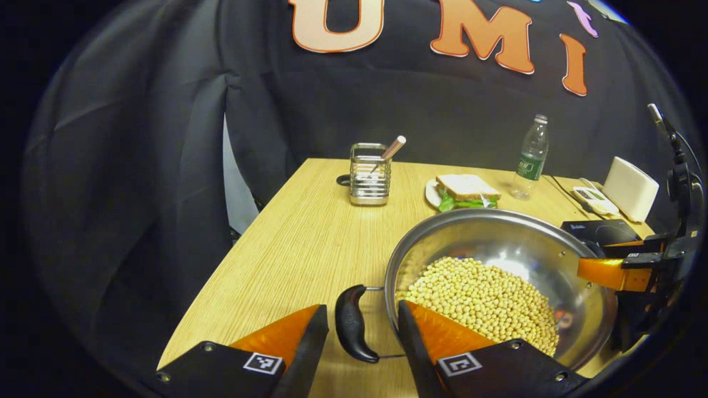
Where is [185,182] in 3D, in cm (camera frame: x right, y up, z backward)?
(-45.2, 4.8, -48.7)

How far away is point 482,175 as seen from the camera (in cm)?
57.6

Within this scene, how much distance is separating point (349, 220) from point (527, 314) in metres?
0.303

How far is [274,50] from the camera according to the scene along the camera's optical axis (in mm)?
542

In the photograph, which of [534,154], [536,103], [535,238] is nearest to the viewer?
[535,238]

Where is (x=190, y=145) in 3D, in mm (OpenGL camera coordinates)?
(-444, 162, -487)

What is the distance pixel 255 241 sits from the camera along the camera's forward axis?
0.305m

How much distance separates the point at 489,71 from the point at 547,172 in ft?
1.502

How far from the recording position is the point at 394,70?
0.555 metres

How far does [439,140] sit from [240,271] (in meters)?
0.668

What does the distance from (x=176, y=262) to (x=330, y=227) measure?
48.7 centimetres

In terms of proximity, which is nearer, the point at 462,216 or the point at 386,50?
the point at 462,216

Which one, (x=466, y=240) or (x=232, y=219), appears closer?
(x=466, y=240)

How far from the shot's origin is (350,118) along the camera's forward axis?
2.192ft

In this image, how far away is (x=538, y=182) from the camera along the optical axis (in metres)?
0.539

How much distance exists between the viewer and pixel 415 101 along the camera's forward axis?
0.606 m

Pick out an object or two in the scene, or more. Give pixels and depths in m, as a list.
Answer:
- steel pot (495, 219): 0.248 m

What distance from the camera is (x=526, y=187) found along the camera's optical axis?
42.0 cm
